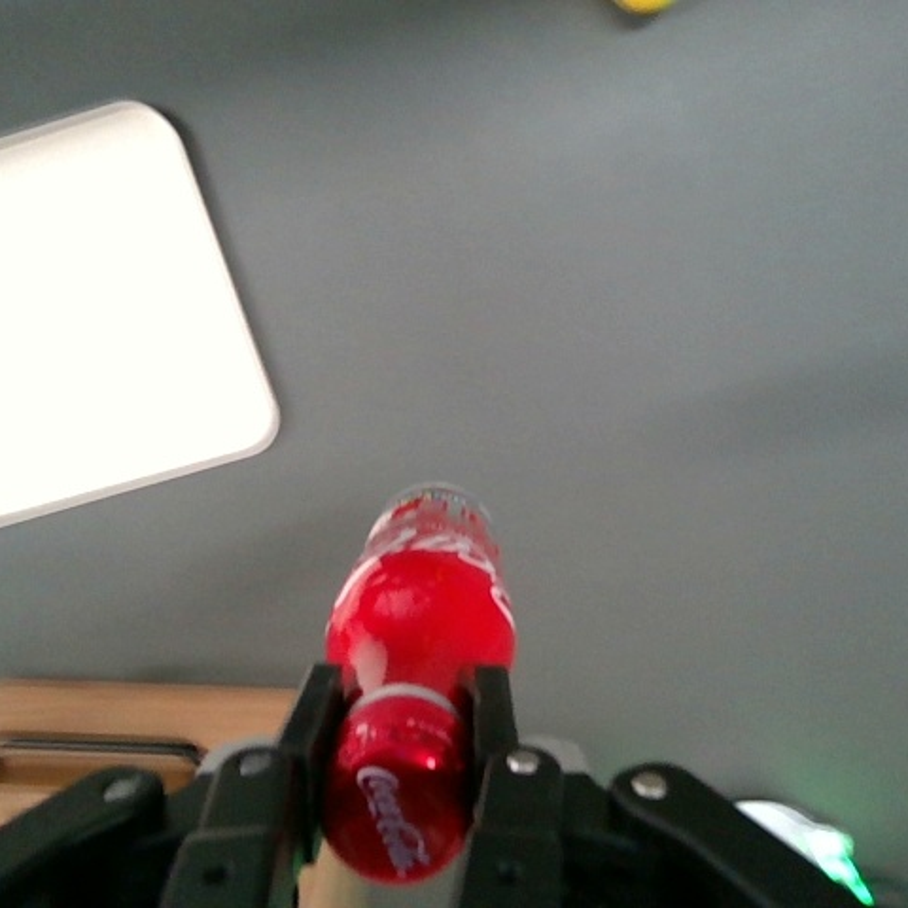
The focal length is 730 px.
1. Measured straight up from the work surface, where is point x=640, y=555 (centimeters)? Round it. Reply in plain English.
Its height is 0 cm.
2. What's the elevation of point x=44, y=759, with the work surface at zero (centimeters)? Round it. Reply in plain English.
It's 9 cm up.
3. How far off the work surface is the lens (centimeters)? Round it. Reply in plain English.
The camera is at 56 cm.
